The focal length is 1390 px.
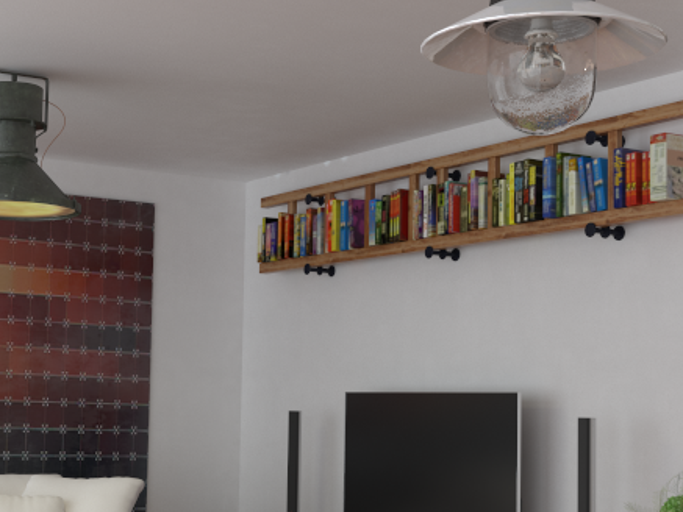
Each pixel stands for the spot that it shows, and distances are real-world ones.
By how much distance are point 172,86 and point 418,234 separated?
1421 millimetres

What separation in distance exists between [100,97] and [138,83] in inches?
12.8

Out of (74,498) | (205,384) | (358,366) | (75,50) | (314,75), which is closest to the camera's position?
(75,50)

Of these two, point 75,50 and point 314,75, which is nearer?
point 75,50

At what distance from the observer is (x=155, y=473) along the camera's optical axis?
764 cm

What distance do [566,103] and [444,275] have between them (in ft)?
14.5

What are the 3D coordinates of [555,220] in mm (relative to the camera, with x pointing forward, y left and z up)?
(5782, -862, 140)

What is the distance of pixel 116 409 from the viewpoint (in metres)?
7.52

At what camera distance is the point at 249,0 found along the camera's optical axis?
457 centimetres

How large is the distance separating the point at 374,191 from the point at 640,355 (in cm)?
180

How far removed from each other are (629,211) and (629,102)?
0.52 metres

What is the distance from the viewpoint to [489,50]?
221 cm

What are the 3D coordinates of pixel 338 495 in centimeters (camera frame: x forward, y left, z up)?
(713, 2, -123)

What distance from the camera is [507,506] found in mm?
5814

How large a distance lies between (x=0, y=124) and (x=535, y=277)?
2354 millimetres

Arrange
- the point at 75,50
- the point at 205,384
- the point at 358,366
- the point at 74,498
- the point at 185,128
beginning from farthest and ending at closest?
1. the point at 205,384
2. the point at 358,366
3. the point at 185,128
4. the point at 74,498
5. the point at 75,50

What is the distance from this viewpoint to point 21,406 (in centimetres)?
720

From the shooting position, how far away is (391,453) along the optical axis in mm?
6478

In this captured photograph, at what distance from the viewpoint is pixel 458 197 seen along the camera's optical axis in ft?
20.7

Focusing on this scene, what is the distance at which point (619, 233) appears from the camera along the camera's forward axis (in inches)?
224

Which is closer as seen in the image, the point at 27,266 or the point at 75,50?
the point at 75,50

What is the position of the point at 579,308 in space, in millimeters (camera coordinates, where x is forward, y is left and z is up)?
(5846, -968, -218)
